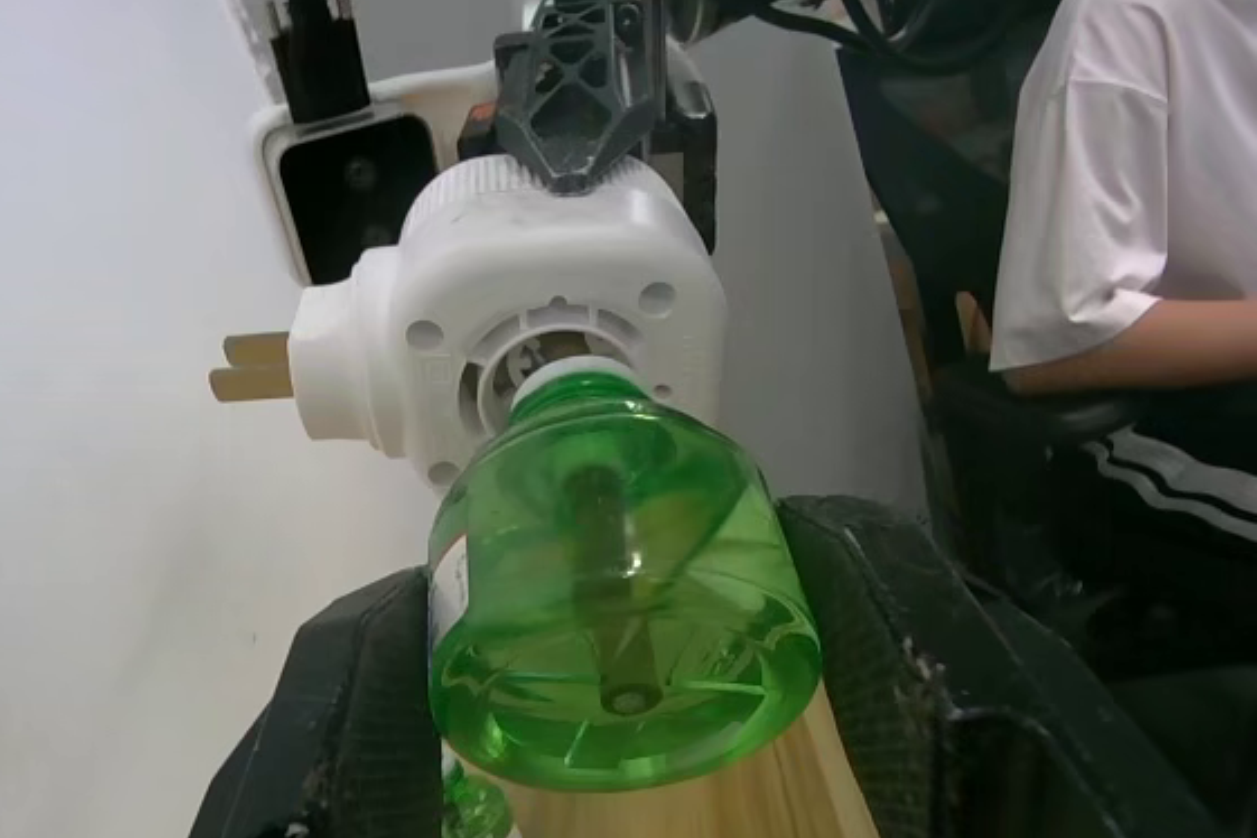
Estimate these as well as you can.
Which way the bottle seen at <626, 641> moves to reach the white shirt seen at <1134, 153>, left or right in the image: right.
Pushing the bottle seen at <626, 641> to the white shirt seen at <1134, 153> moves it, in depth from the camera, farther
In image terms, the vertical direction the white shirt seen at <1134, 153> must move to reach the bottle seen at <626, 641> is down.
